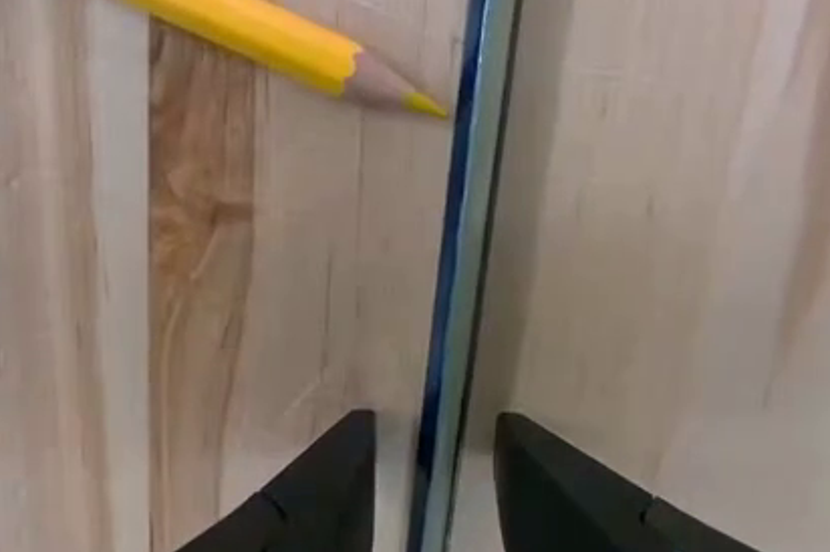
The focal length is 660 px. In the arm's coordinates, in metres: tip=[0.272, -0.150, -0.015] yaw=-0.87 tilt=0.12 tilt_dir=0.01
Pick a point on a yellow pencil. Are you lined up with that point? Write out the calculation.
Yellow pencil: at (204, 5)
Spot straight below the gripper: (441, 436)
Error right in the image: about -0.034 m
Error up in the image: about 0.067 m
Image right, in the arm's axes = (cos(yaw), sin(yaw)) = (cos(-0.87), sin(-0.87)) = (0.645, -0.764)
Image up, in the arm's axes = (-sin(yaw), cos(yaw)) = (0.764, 0.645)
Move = error right * image right + error up * image up = -0.034 * (0.645, -0.764) + 0.067 * (0.764, 0.645) = (0.029, 0.069) m
Target = tip + move = (0.272, -0.150) + (0.029, 0.069) = (0.301, -0.081) m
Length of the move = sqrt(0.029^2 + 0.069^2) = 0.075 m
Lined up (within 0.02 m)? 0.075 >= 0.02, so no
